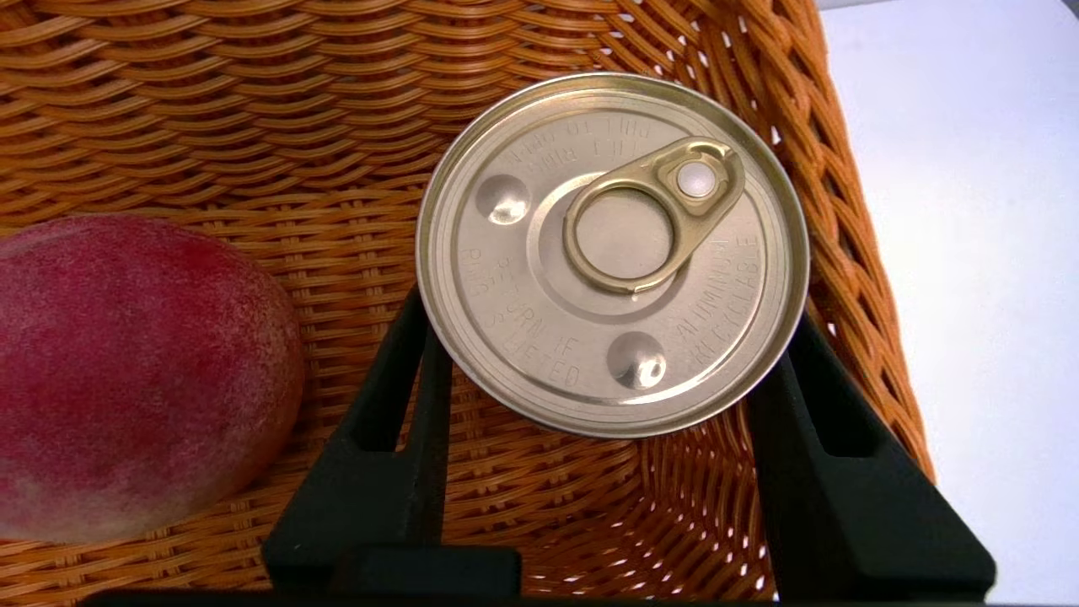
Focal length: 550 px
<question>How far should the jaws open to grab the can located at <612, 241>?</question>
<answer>About 6.9 centimeters.</answer>
